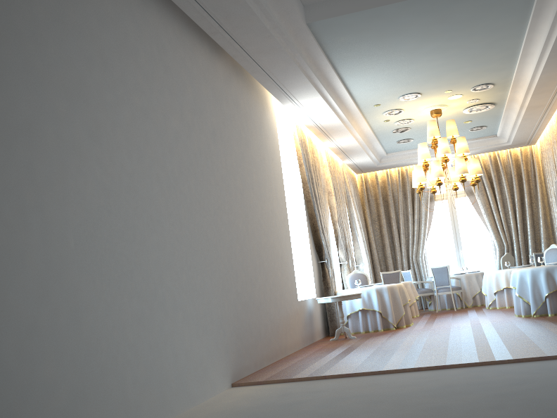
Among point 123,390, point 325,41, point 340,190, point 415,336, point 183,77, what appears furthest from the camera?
point 340,190

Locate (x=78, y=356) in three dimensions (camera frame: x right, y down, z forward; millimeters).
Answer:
(-1401, 1032, 4398)

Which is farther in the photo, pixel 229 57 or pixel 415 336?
pixel 415 336

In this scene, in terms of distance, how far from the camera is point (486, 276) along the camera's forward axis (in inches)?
558

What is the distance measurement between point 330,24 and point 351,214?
890 cm

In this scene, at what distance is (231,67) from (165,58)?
2254 millimetres

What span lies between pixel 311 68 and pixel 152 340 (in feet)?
17.1

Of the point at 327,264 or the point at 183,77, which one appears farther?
the point at 327,264

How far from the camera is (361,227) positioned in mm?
16520

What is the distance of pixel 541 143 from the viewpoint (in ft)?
53.8

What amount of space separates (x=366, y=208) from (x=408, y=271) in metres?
2.73

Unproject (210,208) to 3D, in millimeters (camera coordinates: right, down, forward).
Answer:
(-785, -4, 7235)

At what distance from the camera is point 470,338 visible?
8.61 meters

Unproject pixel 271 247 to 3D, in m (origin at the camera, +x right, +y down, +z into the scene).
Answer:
(-0.10, 0.58, 9.40)

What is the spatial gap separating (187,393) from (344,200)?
32.4 ft

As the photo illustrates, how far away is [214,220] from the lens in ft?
24.0

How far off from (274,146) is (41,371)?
273 inches

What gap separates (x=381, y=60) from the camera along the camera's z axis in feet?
31.8

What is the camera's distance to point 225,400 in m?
6.21

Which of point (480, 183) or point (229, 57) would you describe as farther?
point (480, 183)

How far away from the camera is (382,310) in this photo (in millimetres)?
11770

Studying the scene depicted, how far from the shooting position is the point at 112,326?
4.88 metres

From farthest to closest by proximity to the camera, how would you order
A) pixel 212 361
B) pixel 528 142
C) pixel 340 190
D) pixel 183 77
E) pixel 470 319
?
pixel 528 142
pixel 340 190
pixel 470 319
pixel 183 77
pixel 212 361
